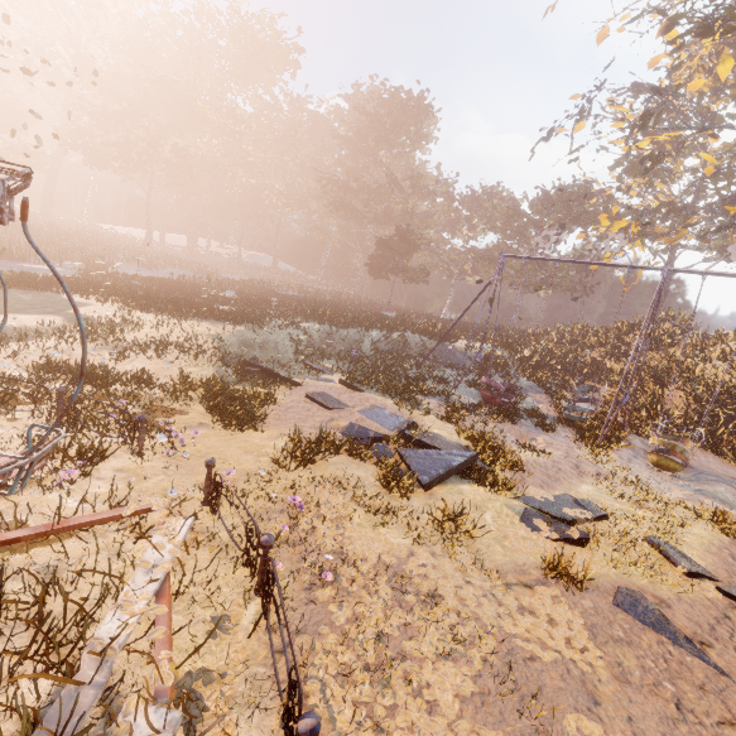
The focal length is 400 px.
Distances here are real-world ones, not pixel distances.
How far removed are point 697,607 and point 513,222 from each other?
51.8 metres

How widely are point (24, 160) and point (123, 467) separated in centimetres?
6352

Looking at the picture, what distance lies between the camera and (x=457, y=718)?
368 centimetres

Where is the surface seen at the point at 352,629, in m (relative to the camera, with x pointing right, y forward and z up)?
(-0.16, 4.41, -2.83)

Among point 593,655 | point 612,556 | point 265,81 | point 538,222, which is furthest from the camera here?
point 265,81

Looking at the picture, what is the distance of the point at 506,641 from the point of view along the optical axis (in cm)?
470

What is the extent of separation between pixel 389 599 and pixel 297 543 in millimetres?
1480

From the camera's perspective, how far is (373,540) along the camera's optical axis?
5945mm

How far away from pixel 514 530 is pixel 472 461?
6.62 feet

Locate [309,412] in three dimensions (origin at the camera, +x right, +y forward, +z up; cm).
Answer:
(-170, 1191, -130)

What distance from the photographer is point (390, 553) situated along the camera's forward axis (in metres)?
5.76

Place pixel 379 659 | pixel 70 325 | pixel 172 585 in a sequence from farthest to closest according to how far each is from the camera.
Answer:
pixel 70 325
pixel 172 585
pixel 379 659

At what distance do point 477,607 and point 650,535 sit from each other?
17.2ft

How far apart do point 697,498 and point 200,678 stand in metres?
13.1

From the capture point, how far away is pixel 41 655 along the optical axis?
357 centimetres

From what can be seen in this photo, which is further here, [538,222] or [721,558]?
[538,222]

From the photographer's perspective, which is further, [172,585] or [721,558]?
[721,558]

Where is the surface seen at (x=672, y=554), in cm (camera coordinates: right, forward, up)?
(565, 749, -347)

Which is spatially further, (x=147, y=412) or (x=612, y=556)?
(x=147, y=412)

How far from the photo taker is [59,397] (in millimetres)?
7695

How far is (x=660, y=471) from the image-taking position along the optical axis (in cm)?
1308

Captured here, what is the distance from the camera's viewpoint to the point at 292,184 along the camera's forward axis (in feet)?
242

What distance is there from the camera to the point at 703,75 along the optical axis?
118ft
